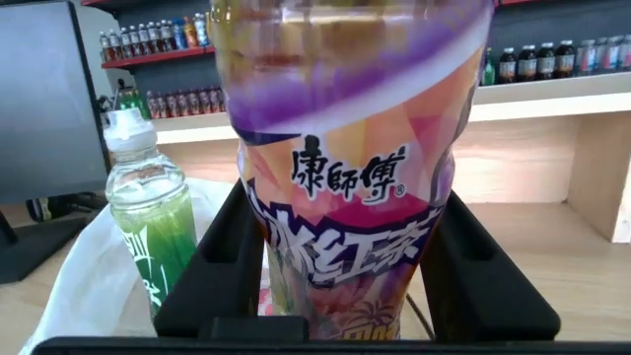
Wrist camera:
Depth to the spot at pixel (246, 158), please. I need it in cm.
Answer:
7.8 centimetres.
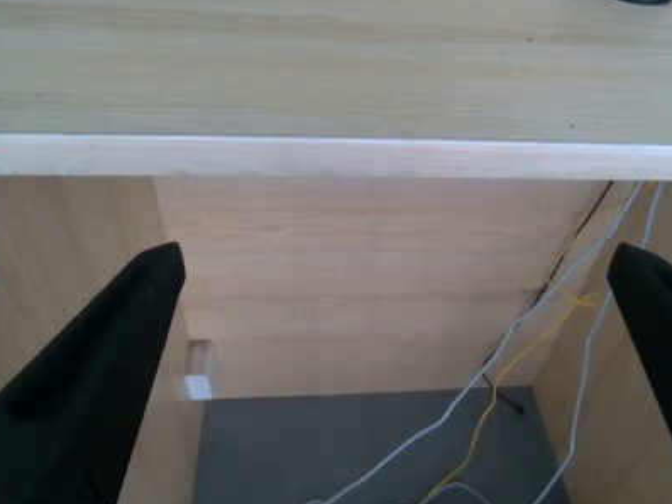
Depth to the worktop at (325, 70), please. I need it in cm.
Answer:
26.2 centimetres.
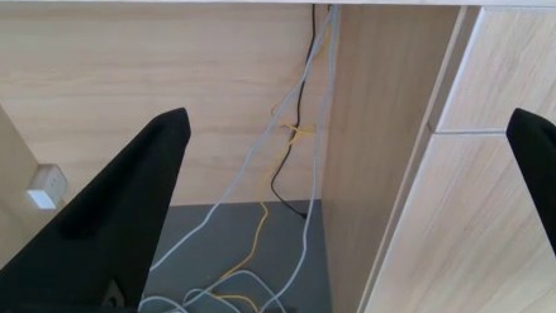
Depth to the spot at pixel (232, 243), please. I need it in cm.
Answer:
116.1 centimetres.
